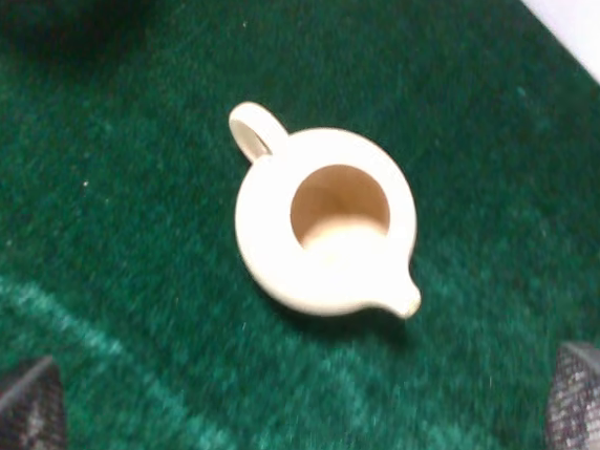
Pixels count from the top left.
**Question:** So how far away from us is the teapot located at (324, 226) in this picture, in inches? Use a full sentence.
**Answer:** As far as I can tell, the teapot located at (324, 226) is 13 inches from the camera.

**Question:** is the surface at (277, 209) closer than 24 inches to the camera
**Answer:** yes

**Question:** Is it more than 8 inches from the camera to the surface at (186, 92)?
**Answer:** yes

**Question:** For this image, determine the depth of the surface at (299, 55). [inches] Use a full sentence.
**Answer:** The depth of the surface at (299, 55) is 14 inches.

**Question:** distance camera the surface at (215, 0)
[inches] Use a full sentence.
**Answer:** From the viewpoint of this photo, the surface at (215, 0) is 14 inches away.

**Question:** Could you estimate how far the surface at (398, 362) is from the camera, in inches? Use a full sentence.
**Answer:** Looking through the camera, the surface at (398, 362) is about 14 inches away.

